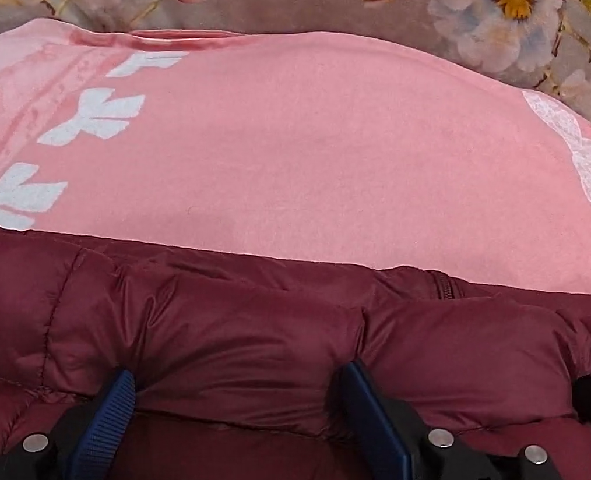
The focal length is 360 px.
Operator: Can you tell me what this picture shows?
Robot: A shiny, quilted maroon puffer garment lies on a pink cloth with white patterns, with gripper fingers at the bottom edge and a floral fabric along the top.
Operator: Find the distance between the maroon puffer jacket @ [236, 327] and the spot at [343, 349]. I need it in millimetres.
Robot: 33 millimetres
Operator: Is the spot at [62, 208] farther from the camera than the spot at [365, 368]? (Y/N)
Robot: Y
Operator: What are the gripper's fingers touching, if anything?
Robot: The maroon puffer garment
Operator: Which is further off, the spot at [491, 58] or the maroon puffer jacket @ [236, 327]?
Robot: the spot at [491, 58]
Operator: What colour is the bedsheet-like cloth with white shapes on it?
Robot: Pink
